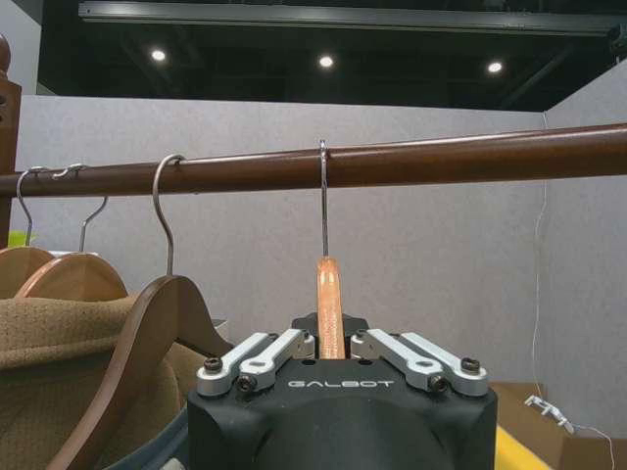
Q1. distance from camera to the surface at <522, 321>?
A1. 1058 mm

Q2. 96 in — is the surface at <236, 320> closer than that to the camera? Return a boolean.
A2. true

